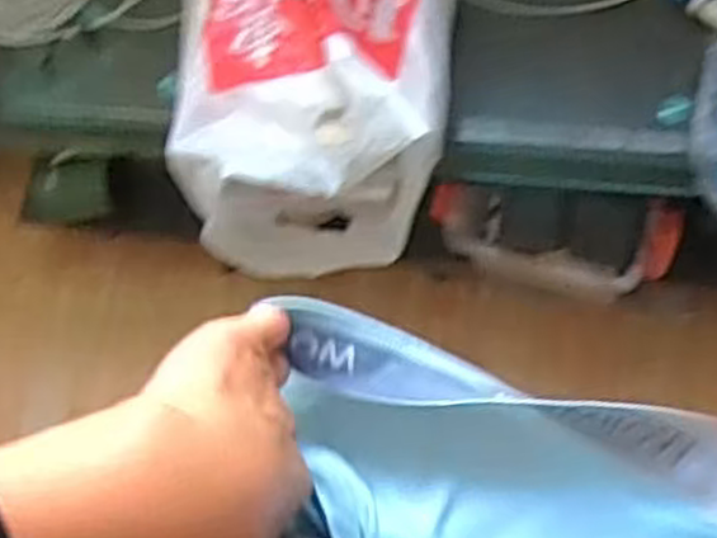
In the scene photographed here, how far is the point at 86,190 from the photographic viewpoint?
1.35 meters

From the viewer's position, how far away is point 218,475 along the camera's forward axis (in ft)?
0.90

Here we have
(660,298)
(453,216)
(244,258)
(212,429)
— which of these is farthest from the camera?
(660,298)

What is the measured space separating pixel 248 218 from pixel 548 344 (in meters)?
0.48

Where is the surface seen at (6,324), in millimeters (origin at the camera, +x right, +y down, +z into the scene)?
(-497, 78, 1452)

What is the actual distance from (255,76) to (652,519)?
67.8 centimetres

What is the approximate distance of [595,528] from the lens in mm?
375

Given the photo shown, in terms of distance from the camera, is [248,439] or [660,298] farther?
[660,298]

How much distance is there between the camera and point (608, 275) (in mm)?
1104

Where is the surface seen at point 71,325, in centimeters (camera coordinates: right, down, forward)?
(-40.1, 7.9, 143.4)

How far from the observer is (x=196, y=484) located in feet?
0.88

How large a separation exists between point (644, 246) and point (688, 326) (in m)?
0.24

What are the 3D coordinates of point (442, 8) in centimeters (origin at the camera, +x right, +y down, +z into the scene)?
(7.9, -24.6, 96.1)

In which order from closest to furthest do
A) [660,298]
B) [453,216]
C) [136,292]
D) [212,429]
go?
[212,429]
[453,216]
[660,298]
[136,292]

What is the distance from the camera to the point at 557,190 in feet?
3.54

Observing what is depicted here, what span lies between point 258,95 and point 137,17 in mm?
252

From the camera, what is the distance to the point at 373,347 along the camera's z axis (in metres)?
0.39

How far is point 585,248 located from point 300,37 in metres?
0.39

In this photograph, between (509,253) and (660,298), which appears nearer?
(509,253)

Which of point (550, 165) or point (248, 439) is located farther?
point (550, 165)

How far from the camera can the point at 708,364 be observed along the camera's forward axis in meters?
1.28

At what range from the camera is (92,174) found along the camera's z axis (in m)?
1.34

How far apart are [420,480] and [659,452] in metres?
0.09
